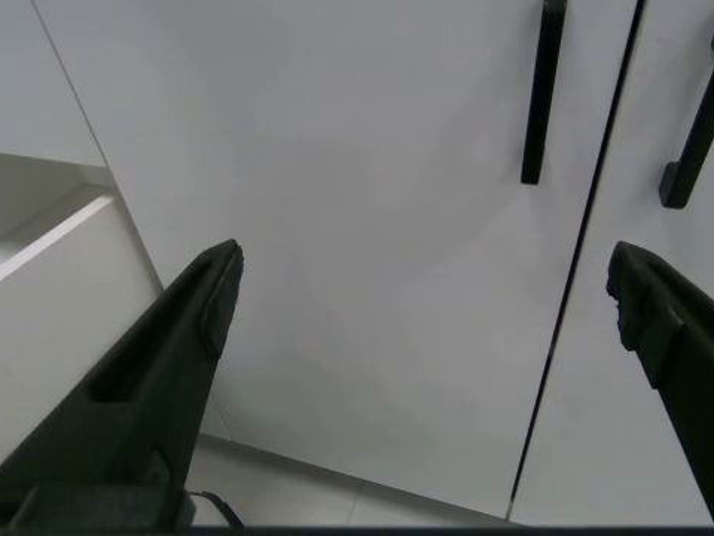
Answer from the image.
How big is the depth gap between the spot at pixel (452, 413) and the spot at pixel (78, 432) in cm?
40.9
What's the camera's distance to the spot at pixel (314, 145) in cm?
33.9
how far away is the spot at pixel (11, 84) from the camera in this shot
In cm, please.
41.2
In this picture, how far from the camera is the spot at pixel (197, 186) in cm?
40.5
